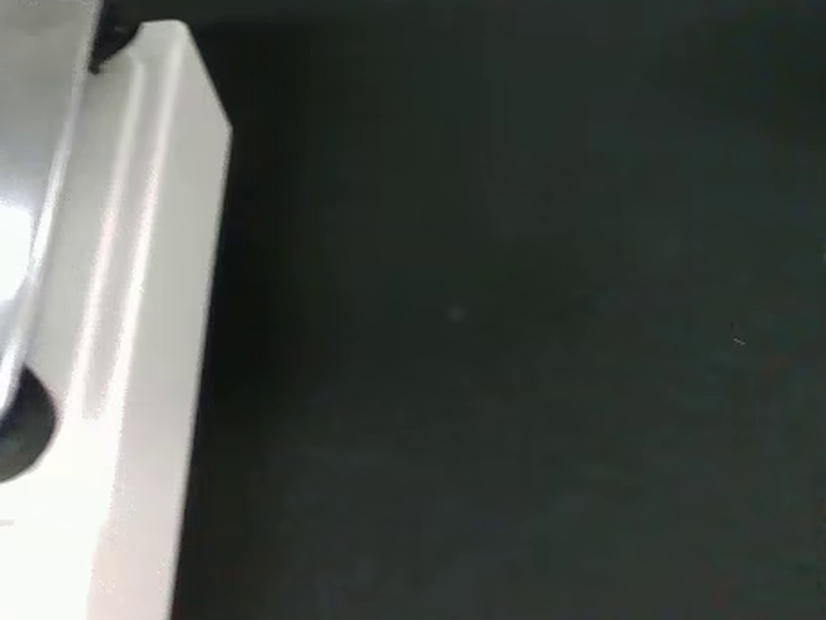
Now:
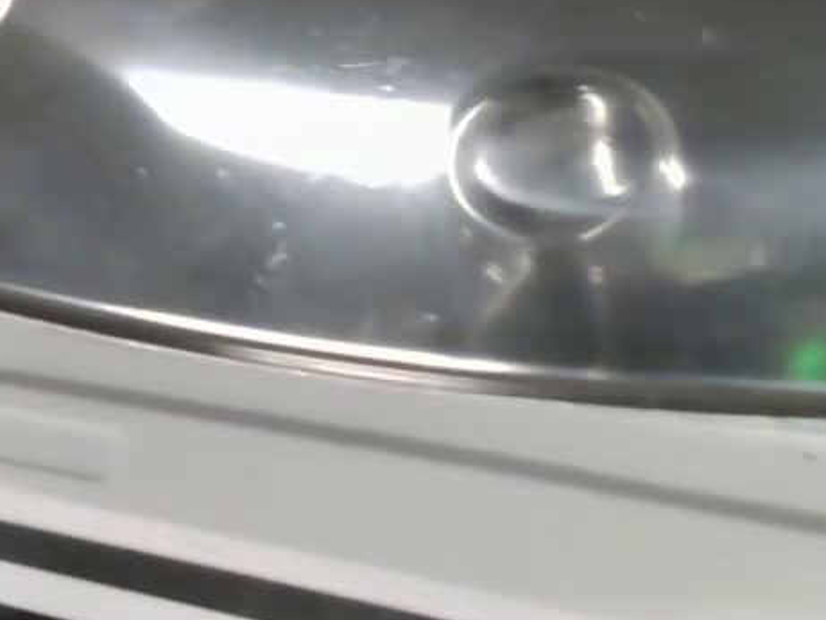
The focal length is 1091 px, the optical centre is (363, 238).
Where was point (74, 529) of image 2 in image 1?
out of view
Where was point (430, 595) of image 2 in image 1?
out of view
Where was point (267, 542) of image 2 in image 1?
out of view
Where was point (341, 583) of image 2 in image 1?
out of view
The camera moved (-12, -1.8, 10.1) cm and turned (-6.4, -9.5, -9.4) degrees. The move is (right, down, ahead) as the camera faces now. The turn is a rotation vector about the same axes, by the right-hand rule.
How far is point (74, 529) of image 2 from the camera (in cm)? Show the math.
In image 1: out of view, so can't triangulate
Estimated depth: about 17.1 cm
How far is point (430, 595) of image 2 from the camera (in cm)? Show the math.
In image 1: out of view, so can't triangulate
Estimated depth: about 15.7 cm
